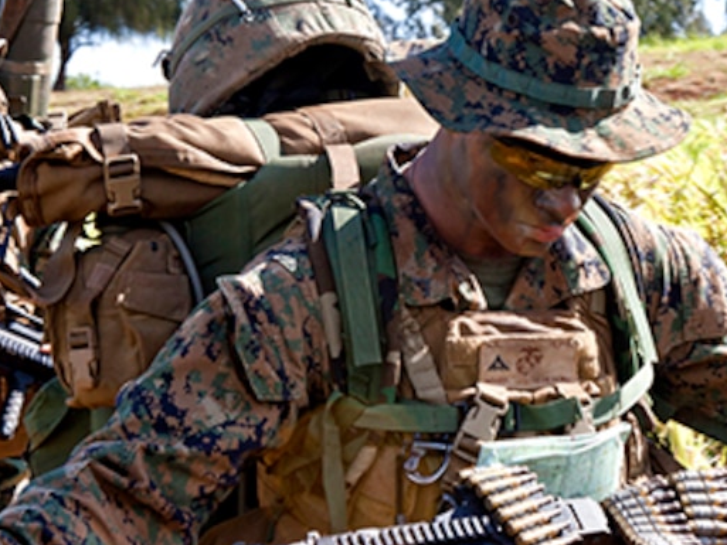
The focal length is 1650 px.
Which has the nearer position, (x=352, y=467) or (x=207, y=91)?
(x=352, y=467)

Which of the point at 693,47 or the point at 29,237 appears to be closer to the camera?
the point at 29,237

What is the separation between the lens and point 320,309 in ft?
8.84

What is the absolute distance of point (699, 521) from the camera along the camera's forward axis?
2632 mm

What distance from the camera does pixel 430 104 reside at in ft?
8.85

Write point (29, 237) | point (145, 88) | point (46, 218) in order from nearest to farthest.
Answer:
1. point (46, 218)
2. point (29, 237)
3. point (145, 88)

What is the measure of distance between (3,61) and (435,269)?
9.59 ft

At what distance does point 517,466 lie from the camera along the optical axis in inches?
105

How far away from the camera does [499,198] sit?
2.74m

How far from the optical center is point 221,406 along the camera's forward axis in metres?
2.60

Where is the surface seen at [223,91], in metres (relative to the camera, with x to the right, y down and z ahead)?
(-0.28, -0.37, 3.39)

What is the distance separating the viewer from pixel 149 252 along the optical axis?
10.3 ft

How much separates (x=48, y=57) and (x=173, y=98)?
6.46ft

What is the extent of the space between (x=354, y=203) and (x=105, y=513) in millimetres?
708

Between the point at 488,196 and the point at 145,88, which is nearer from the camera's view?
the point at 488,196

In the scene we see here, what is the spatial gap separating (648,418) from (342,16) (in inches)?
42.0

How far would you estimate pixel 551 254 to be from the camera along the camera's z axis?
2.87 meters

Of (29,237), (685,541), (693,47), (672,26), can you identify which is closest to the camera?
(685,541)

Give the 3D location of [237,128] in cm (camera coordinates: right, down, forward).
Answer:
(-24, -28, 319)

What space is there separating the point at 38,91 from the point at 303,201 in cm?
278

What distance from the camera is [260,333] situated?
2.64 m

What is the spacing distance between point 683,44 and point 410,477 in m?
15.6

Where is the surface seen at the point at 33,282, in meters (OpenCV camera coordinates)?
(-0.80, 0.03, 4.06)
